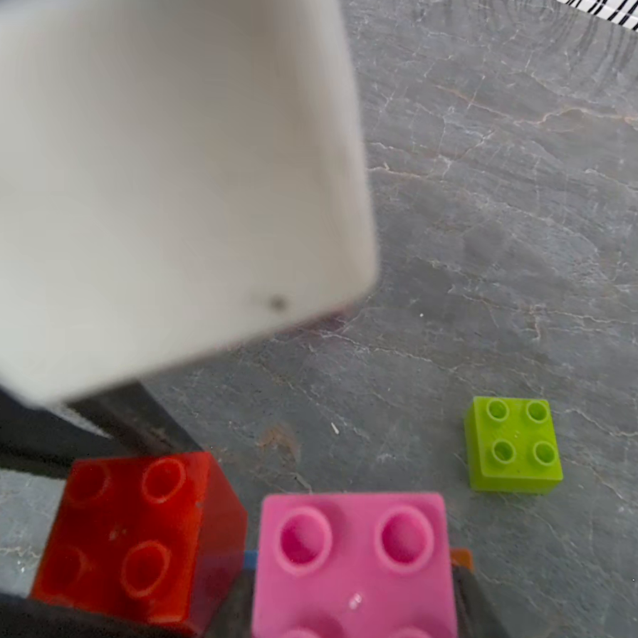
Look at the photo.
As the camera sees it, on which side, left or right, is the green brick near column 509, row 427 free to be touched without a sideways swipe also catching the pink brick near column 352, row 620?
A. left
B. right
B

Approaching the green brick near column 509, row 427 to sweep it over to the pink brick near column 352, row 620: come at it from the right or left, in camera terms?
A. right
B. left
A

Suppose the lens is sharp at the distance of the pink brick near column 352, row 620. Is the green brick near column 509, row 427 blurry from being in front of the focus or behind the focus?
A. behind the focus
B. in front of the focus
A

